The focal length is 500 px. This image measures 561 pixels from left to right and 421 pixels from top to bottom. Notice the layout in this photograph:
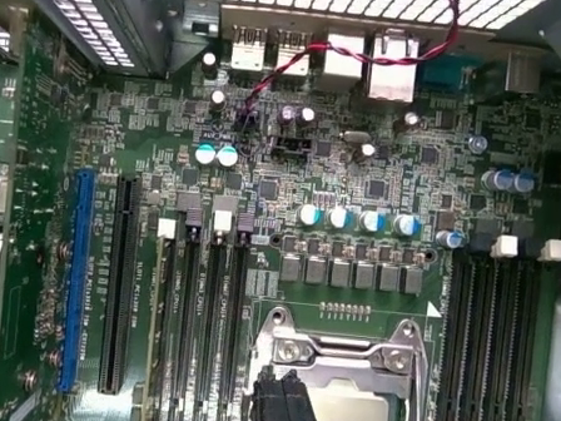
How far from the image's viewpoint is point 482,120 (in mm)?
221

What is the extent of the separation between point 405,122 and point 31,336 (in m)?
0.161

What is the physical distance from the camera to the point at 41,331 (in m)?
0.164

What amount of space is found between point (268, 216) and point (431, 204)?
0.070 m

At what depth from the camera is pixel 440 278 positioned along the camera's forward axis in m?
0.219

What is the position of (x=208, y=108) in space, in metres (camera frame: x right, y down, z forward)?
(-0.030, -0.043, 0.208)

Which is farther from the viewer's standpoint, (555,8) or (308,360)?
(308,360)

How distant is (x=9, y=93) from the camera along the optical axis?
0.198 meters

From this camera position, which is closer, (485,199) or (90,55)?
(90,55)

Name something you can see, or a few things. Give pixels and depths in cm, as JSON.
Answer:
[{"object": "cover", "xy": [337, 346], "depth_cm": 21.0}, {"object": "cpu", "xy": [356, 411], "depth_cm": 20.8}]

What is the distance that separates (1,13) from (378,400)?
196mm

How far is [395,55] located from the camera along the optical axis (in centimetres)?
18.6

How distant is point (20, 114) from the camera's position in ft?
0.430

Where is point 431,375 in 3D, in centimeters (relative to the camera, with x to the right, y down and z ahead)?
(6.4, 7.1, 21.9)

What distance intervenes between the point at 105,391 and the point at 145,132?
107mm

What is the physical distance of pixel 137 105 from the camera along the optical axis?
20.4 cm

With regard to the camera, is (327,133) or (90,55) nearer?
(90,55)

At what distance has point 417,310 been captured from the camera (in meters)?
0.218
